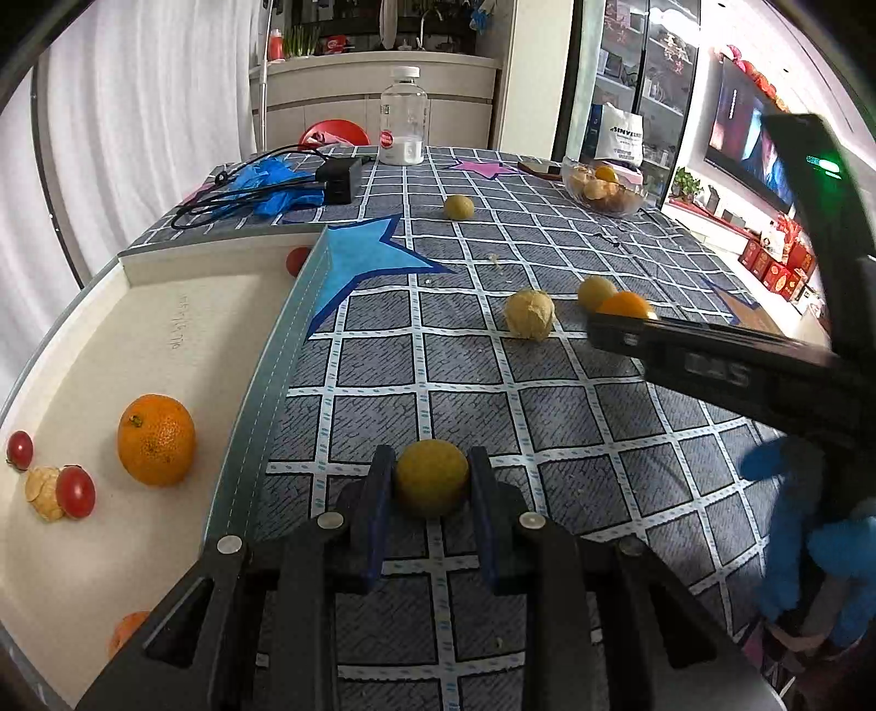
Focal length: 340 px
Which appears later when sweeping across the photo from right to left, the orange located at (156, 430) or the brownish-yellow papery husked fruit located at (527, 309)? the orange
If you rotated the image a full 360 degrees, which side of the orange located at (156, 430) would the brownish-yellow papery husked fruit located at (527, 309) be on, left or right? right
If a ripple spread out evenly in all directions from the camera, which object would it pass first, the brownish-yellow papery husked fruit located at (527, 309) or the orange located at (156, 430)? the orange
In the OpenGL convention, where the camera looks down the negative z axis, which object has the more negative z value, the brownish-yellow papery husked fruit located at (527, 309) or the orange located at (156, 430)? the brownish-yellow papery husked fruit
